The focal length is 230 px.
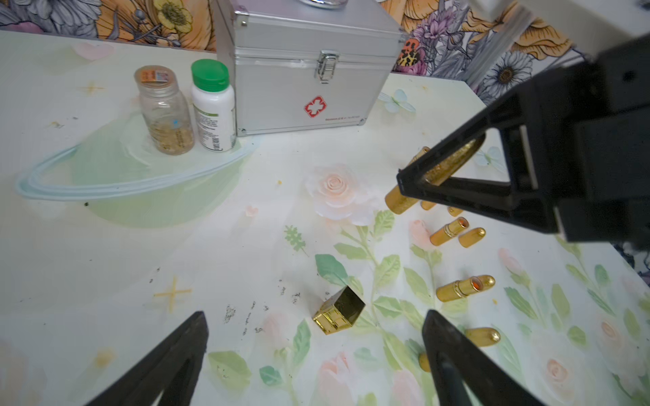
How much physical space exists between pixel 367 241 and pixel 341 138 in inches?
7.70

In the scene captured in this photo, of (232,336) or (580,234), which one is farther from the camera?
(232,336)

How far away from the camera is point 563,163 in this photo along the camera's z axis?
0.320 feet

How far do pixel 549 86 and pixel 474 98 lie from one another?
0.73 metres

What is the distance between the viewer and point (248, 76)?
29.3cm

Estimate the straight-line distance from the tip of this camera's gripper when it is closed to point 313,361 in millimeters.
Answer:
178

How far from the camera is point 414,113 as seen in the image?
54.9 centimetres

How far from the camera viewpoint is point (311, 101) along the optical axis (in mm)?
367

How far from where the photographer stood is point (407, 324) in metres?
0.28

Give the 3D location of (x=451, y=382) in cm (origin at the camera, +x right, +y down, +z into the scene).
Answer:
(4.8, 6.3, 8.3)

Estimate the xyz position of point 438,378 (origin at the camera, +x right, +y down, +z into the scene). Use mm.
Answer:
(46, 65, 87)

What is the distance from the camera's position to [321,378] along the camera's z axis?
229 mm

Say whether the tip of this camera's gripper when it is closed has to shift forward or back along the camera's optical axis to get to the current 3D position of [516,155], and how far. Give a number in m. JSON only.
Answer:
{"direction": "forward", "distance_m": 0.018}

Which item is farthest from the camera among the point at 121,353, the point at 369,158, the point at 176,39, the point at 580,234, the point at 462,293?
the point at 176,39

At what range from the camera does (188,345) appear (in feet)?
0.26

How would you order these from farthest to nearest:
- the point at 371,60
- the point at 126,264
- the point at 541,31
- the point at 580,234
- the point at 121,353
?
the point at 541,31 → the point at 371,60 → the point at 126,264 → the point at 121,353 → the point at 580,234

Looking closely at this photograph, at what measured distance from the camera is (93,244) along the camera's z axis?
24.1 cm

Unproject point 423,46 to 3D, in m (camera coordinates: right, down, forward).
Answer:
(0.296, -0.394, 0.642)

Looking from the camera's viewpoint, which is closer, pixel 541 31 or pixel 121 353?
pixel 121 353

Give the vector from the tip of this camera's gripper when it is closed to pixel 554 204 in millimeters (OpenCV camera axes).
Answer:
(105, -47, 7)

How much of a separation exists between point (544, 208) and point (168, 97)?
0.34 metres

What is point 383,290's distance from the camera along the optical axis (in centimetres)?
29.5

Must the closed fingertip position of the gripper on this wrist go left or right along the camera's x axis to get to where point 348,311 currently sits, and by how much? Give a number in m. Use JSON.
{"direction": "right", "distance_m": 0.026}

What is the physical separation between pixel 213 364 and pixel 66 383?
110 millimetres

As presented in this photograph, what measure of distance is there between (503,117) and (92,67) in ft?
1.79

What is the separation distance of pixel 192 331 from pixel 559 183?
6.31 inches

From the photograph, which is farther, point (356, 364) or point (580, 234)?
point (356, 364)
